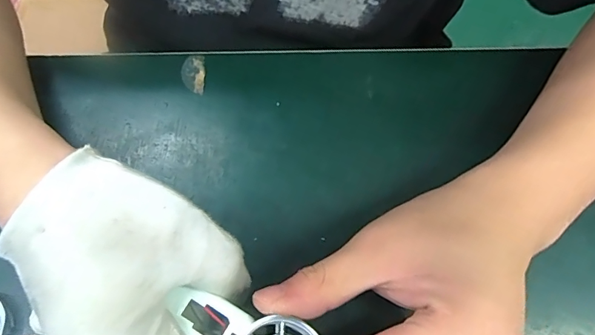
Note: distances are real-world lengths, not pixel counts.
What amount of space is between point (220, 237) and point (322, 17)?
238 millimetres

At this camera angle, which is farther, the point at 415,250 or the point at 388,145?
the point at 388,145

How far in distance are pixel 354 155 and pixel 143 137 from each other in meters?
0.140

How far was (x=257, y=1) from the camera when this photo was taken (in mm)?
349

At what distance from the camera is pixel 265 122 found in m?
0.286

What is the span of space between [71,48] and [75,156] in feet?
2.298

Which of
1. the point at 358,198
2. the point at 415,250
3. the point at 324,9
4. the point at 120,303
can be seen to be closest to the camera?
the point at 120,303

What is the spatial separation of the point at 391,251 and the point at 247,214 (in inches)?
4.32

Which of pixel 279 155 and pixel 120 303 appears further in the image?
pixel 279 155

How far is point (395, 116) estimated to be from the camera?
0.296 metres

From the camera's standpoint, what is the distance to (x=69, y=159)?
16.8 centimetres

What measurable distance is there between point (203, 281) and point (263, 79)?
166mm

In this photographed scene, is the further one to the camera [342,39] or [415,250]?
[342,39]

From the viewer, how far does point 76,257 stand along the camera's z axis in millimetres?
152

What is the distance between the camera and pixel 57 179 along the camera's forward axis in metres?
0.161

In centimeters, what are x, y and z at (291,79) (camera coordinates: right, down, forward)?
(-0.5, -6.0, 29.8)

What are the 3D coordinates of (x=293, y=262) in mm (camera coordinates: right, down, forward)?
(-3, 58, 258)

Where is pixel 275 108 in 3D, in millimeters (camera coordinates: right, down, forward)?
(-15, -40, 290)

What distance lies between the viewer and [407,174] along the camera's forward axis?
0.276m

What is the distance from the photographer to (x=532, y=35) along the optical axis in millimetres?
1339

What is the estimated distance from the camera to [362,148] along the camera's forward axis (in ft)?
0.938

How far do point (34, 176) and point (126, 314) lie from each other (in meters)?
0.070

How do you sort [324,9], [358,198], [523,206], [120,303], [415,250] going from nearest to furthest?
[120,303], [415,250], [523,206], [358,198], [324,9]
